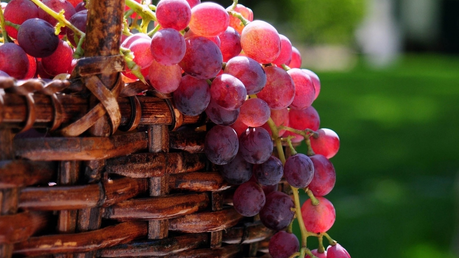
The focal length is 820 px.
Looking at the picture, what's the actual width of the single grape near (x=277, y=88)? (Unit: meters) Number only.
0.019
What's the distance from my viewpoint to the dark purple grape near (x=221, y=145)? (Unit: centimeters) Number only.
39.5
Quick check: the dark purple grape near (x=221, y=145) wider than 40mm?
no
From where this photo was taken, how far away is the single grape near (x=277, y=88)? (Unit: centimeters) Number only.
41.1
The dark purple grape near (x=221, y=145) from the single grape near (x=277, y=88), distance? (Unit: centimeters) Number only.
4.3
